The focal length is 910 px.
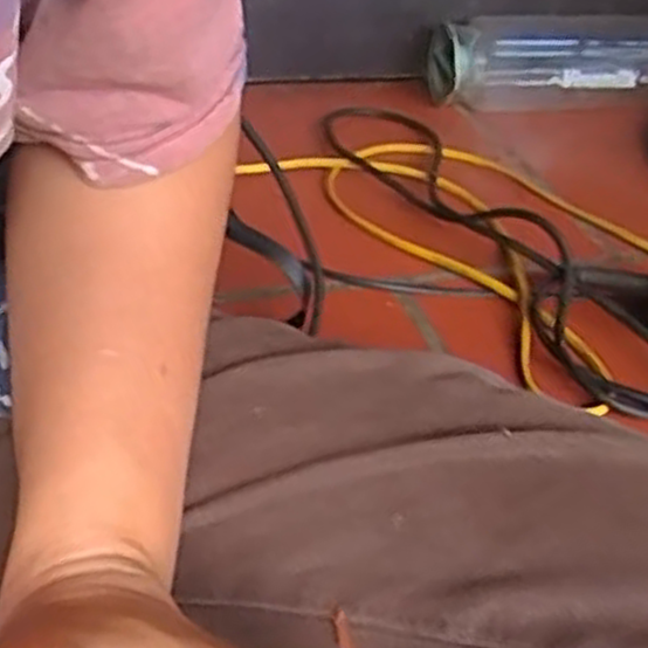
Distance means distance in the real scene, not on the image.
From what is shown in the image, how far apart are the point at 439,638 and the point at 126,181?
162mm

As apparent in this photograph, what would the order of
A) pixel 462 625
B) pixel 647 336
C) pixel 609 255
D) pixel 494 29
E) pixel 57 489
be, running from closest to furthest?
1. pixel 57 489
2. pixel 462 625
3. pixel 647 336
4. pixel 609 255
5. pixel 494 29

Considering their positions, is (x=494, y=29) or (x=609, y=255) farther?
(x=494, y=29)

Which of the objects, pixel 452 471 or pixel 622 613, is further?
pixel 452 471

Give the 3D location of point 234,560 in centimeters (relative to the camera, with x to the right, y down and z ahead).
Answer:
(-2.7, 7.1, 27.3)

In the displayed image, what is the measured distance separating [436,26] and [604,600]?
733 mm

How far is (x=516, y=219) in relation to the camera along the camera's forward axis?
0.63 meters

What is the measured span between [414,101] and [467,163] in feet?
0.47

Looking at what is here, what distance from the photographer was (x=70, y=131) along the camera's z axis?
0.873ft

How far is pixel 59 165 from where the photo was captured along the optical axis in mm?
282

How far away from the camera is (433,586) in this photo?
0.870 feet

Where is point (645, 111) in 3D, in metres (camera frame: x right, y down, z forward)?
(0.304, -0.202, 0.885)

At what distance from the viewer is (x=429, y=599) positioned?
0.863ft

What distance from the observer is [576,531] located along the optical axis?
273 mm

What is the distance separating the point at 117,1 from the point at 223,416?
0.441 feet

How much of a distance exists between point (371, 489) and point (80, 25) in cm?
15.8

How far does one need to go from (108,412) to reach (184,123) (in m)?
0.09

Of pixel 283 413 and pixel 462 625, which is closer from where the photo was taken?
pixel 462 625

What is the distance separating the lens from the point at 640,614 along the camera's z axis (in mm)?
258

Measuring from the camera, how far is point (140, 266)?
0.27 meters

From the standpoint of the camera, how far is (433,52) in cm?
90.2

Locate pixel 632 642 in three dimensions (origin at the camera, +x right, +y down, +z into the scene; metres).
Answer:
(0.082, 0.085, 0.251)

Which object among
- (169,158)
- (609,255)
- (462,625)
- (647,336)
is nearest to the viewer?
(462,625)
